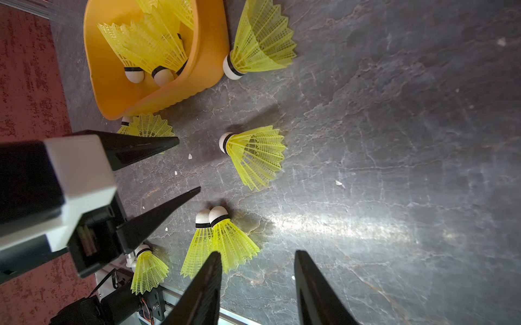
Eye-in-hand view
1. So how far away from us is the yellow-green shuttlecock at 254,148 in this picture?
about 22.4 cm
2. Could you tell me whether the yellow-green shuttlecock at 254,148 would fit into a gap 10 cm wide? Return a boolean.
true
